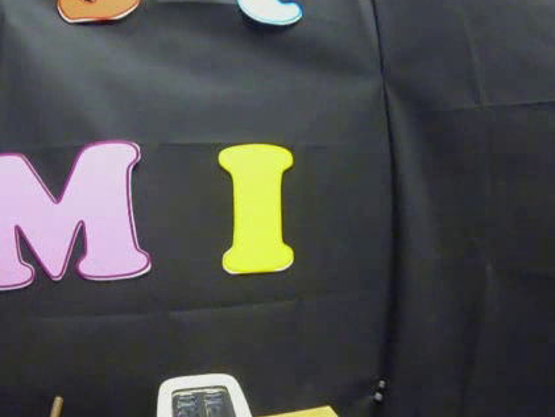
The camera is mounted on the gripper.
**Tell which is farther away: pixel <350, 260> or pixel <504, 93>.
A) pixel <350, 260>
B) pixel <504, 93>**
A)

**What's the distance to pixel <208, 364> from the camera position?
A) 47.4 cm
B) 156.2 cm
C) 86.0 cm
D) 283.4 cm**
C)

**What's the additional depth of pixel <442, 193> compared with pixel <34, 95>?
A) 14.9 cm
B) 22.2 cm
C) 49.2 cm
D) 33.0 cm**
A)

**please estimate depth for pixel <430, 350>
A) 158.0 cm
B) 88.9 cm**
B)

**depth of pixel <223, 283>
A) 25.4 cm
B) 88.3 cm
C) 47.4 cm
D) 13.7 cm**
B)

